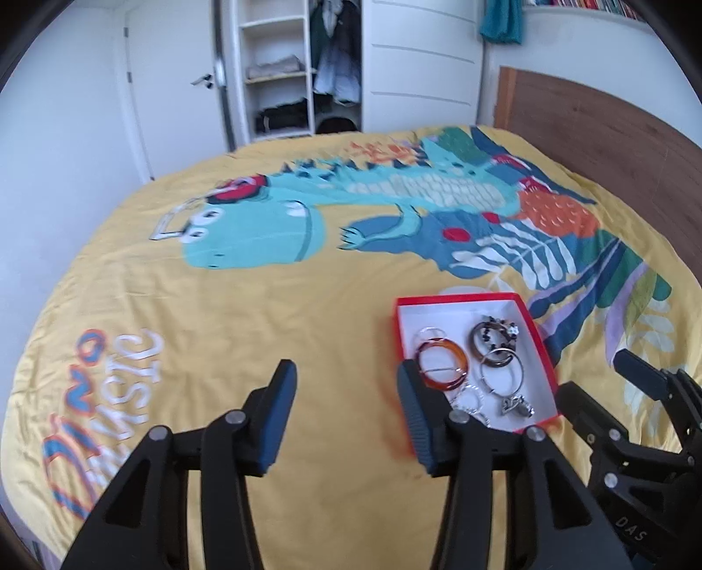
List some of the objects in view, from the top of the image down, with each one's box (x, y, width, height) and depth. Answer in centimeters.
red and white box: [395, 292, 164, 139]; 37.8 cm
amber brown bracelet: [415, 338, 54, 54]; 32.0 cm

